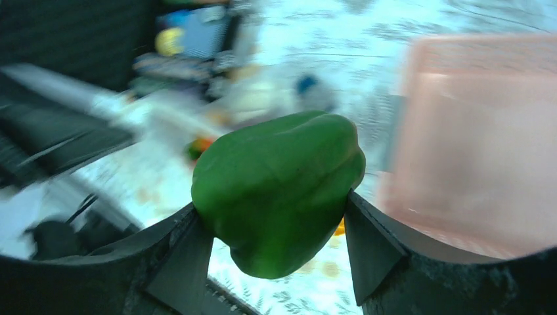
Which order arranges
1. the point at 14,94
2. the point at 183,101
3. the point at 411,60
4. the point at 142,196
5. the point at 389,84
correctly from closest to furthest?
1. the point at 14,94
2. the point at 411,60
3. the point at 389,84
4. the point at 183,101
5. the point at 142,196

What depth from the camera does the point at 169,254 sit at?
66 millimetres

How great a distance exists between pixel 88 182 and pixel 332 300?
0.602 metres

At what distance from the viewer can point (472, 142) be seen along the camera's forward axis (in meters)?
0.327

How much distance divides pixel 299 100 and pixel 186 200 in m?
0.276

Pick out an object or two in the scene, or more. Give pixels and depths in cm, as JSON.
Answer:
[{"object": "green pepper", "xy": [279, 190], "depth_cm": 11.2}]

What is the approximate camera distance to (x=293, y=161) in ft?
0.379

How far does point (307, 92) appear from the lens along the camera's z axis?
39.7 centimetres

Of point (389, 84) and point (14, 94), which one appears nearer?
point (14, 94)

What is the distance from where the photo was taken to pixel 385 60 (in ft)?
1.255

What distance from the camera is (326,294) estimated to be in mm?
387

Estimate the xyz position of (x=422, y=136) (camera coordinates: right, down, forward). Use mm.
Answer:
(176, -31, 351)

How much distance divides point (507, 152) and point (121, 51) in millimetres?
646

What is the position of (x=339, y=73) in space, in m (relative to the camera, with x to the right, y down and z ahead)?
(0.085, -0.127, 0.410)

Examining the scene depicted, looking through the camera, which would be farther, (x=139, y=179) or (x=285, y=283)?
(x=139, y=179)

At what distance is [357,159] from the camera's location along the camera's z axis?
0.480ft

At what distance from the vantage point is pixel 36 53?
1.573ft

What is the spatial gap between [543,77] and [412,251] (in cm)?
36.1
